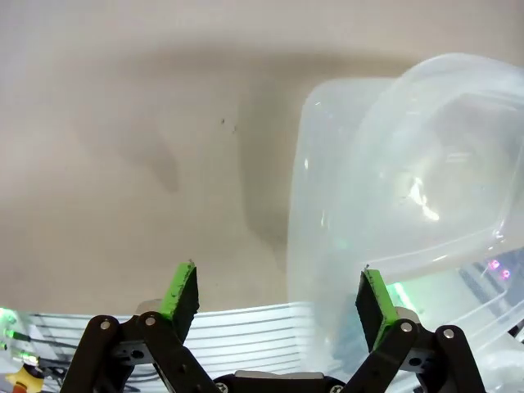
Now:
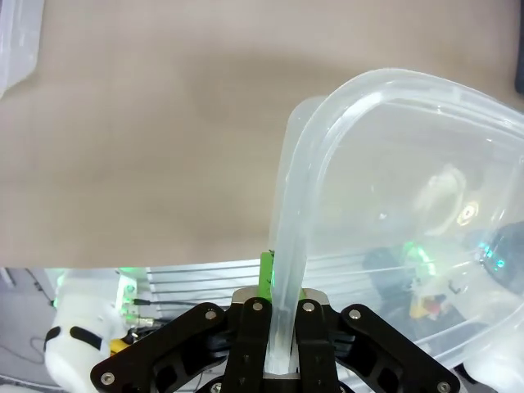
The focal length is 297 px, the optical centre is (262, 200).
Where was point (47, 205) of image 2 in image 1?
out of view
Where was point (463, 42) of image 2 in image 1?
out of view
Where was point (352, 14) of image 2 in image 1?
out of view
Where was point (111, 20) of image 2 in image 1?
out of view
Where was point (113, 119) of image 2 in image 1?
out of view
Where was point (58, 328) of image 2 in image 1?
out of view
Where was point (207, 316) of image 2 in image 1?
on the gripper
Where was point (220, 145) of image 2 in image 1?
out of view
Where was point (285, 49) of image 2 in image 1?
out of view
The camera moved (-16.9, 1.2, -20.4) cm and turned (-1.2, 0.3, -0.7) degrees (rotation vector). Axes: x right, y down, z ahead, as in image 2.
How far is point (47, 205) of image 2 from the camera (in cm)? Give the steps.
Same point in image 1: out of view, so can't triangulate
Depth ≈ 31.2 cm
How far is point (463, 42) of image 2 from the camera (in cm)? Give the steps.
Same point in image 1: out of view, so can't triangulate
Depth ≈ 30.3 cm
